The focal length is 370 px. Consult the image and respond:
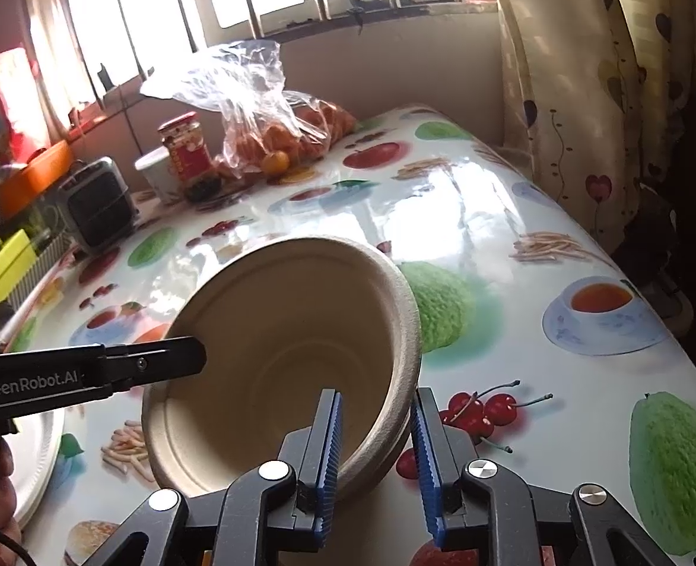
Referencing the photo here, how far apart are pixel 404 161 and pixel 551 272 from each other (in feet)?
0.869

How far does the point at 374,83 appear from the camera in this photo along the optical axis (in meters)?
0.653

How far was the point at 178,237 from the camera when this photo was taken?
43.8 cm

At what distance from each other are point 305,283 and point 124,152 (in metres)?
0.805

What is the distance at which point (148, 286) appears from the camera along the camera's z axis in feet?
1.189

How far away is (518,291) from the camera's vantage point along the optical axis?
0.732 feet

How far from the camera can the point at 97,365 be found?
0.307ft

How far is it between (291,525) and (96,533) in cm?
20.7

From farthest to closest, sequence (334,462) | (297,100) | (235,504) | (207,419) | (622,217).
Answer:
(297,100) > (622,217) > (207,419) > (334,462) > (235,504)

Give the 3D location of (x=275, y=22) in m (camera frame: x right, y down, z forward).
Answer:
(-0.161, -0.550, 0.618)

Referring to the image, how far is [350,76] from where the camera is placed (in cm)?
64.4

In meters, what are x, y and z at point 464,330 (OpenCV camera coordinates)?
(0.071, 0.029, 0.214)

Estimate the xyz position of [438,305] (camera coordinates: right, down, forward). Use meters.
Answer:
(0.060, 0.015, 0.238)

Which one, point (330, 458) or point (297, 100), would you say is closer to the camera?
point (330, 458)

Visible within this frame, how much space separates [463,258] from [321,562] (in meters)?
0.223

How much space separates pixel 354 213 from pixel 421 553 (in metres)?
0.306

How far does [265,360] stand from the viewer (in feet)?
0.613

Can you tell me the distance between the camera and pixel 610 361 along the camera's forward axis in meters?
0.162

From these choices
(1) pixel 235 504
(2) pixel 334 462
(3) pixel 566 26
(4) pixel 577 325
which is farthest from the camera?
(3) pixel 566 26

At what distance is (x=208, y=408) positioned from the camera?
16.0cm

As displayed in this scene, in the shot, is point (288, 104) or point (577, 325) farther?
point (288, 104)

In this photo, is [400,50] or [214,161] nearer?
[214,161]

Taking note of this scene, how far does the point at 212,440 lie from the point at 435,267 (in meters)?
0.193
